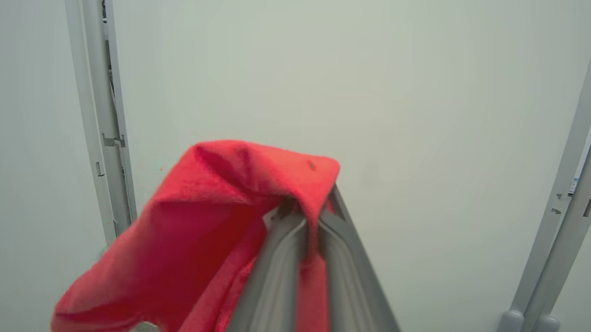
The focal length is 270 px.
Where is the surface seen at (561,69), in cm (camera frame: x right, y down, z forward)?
(40.1, -14.6, 37.4)

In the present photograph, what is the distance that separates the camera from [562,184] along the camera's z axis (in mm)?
422

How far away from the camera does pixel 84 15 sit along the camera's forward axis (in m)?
0.49

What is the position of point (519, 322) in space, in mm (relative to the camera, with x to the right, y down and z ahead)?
(425, 299, 492)

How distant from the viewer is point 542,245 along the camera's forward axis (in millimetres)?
459

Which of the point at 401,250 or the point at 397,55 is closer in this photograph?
the point at 397,55

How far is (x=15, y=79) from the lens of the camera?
41.6 centimetres

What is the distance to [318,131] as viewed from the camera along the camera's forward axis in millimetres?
517

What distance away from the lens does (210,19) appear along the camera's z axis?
50.2cm

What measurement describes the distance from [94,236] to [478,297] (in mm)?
808

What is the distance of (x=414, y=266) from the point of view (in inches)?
21.24

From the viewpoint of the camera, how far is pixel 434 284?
53.7 cm

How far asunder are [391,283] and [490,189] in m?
0.27

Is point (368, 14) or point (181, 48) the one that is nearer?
point (368, 14)

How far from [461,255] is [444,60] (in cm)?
35.9

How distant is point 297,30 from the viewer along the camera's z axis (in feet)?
1.54

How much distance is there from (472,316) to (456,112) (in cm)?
41.4

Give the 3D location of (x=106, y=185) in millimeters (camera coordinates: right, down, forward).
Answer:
(-421, 44, 607)

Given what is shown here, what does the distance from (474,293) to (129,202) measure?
816 mm

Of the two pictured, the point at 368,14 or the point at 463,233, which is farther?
the point at 463,233

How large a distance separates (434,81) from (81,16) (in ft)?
2.13
